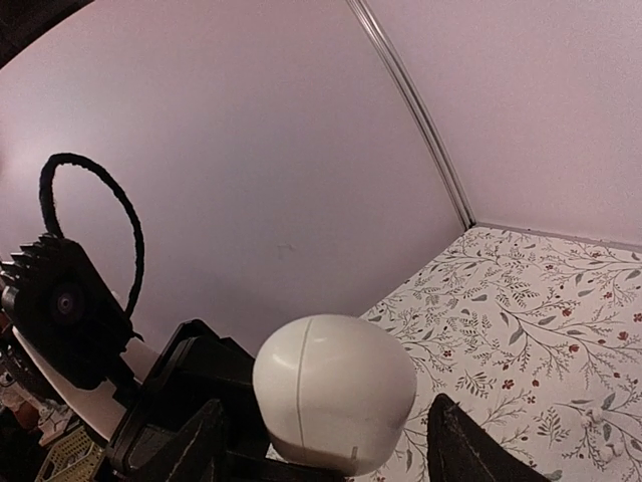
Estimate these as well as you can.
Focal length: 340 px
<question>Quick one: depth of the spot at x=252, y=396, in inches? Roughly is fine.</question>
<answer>4</answer>
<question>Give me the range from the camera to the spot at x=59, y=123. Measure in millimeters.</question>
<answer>536</answer>
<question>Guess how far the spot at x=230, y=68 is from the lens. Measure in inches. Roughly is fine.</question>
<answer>25</answer>
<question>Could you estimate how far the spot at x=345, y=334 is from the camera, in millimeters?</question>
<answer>70</answer>
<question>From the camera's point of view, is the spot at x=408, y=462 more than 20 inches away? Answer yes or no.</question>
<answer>No</answer>
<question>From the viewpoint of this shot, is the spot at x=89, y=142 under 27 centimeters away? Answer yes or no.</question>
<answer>No</answer>
